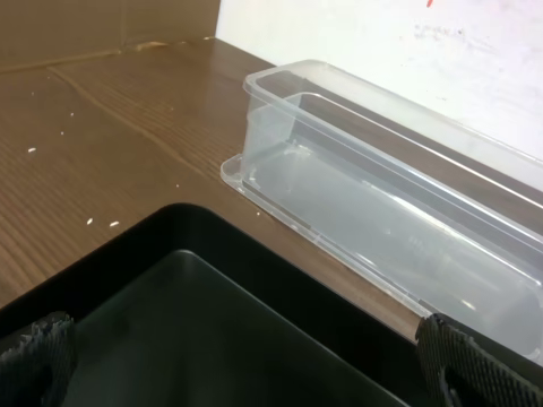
estimated depth of the surface at (x=492, y=300): 30 cm
the surface at (x=57, y=377) z-depth: 8 cm
the surface at (x=536, y=37) depth estimate: 45 cm
line length the surface at (x=412, y=273) to the surface at (x=447, y=328): 23 cm
distance camera to the surface at (x=3, y=100): 38 cm
